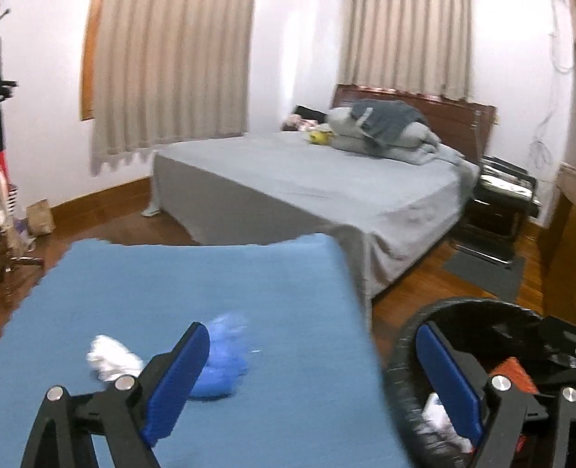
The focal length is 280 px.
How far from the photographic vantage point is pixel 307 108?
3.23 metres

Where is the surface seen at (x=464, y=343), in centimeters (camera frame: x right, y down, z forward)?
(27.7, 17.2, 35.6)

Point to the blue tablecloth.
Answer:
(266, 432)

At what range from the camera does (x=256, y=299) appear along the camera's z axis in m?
0.39

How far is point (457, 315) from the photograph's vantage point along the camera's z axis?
354 mm

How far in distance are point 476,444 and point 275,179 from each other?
1.10 m

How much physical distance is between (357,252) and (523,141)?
221.7 centimetres

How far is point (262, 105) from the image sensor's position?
115.17 inches

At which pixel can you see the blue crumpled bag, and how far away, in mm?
[220, 364], 250 mm

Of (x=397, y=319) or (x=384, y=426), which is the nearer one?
(x=384, y=426)

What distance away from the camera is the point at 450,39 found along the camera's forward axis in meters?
1.80

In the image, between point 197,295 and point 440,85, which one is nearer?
point 197,295

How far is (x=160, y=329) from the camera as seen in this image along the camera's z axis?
1.086ft

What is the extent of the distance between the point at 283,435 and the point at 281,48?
346.4 centimetres

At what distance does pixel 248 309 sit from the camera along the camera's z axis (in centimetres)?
37.3

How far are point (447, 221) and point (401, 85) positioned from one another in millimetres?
1669

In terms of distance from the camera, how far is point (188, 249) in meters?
0.51

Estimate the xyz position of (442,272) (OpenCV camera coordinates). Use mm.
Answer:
(840, 203, 1353)

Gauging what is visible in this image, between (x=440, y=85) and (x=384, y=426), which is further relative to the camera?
(x=440, y=85)
